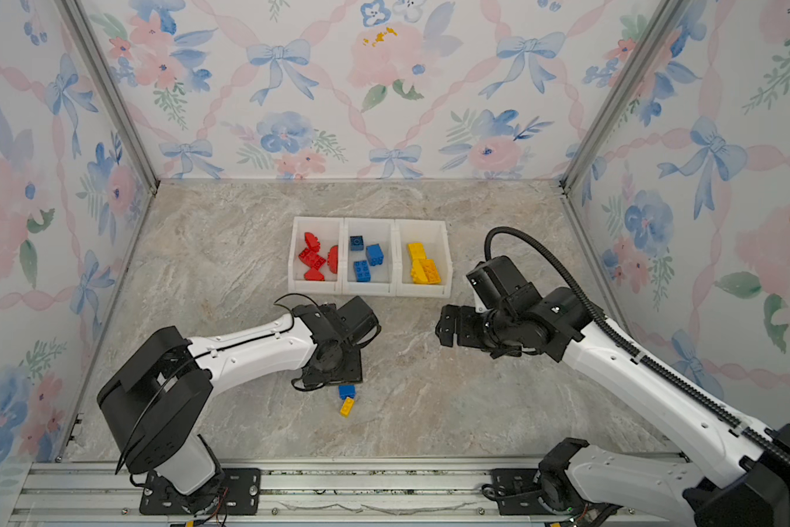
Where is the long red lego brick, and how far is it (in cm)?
(310, 255), 105.1 cm
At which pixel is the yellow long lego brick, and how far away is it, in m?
(418, 277), 1.004 m
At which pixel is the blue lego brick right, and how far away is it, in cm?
(375, 252), 105.2 cm
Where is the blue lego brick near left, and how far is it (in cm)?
(363, 274), 101.8 cm
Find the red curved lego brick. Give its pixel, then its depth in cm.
(313, 246), 106.9 cm
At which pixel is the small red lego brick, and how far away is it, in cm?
(315, 274), 103.2 cm
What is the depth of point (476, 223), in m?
1.147
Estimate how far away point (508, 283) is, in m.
0.602
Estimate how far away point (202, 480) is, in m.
0.627
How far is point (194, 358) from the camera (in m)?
0.469
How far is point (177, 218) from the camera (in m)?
1.152
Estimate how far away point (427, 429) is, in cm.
82.6
